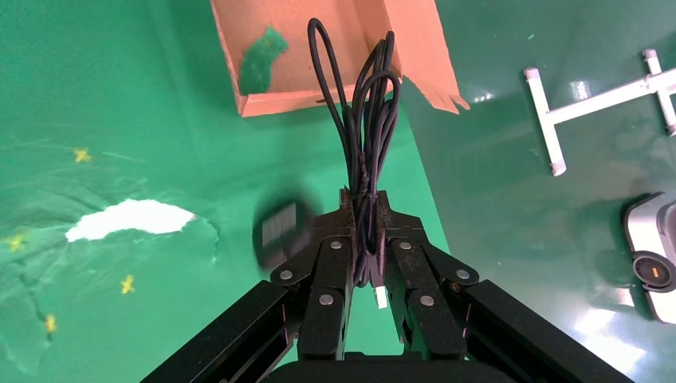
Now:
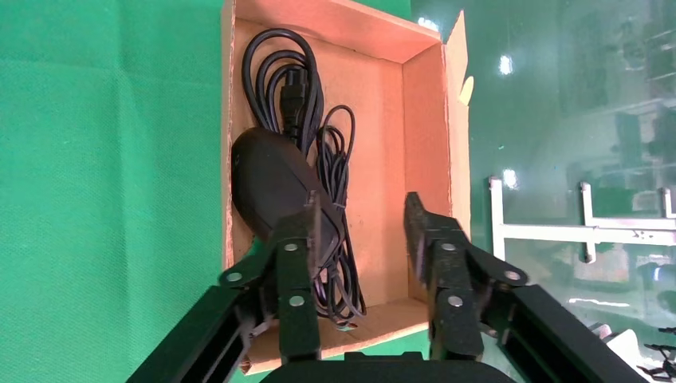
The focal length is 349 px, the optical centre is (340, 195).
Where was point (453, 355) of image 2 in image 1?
on the gripper
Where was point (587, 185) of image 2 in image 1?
[651, 51]
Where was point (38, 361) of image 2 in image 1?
[144, 122]
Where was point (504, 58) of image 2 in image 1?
out of view
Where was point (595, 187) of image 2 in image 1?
[665, 50]
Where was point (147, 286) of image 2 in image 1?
[192, 83]
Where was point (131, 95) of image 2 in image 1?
out of view
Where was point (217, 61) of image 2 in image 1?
out of view
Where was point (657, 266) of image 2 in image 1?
out of view
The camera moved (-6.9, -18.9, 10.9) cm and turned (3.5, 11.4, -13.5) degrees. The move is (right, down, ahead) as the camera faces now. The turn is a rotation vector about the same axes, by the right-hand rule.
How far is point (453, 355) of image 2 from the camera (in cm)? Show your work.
Same point in image 1: it moves with the camera, so can't triangulate
Depth by eye ~ 7.5 cm
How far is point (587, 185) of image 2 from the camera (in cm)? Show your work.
Same point in image 1: (651, 51)
Lens distortion: small
With the camera's turn undone = (651, 51) rotated by (-3.5, -11.4, 13.5) degrees = (559, 150)
Shift in y = 150 - 185 = -35 px
Pixels from centre = 150 - 195 = -45 px
Depth = (focal length * move down - pixels from centre * move ahead) / shift = (349 * (-18.9) - (-45) * 10.9) / (-35) = (-6596.1 - (-490.5)) / (-35) = -6105.6 / (-35) = 174.4 cm
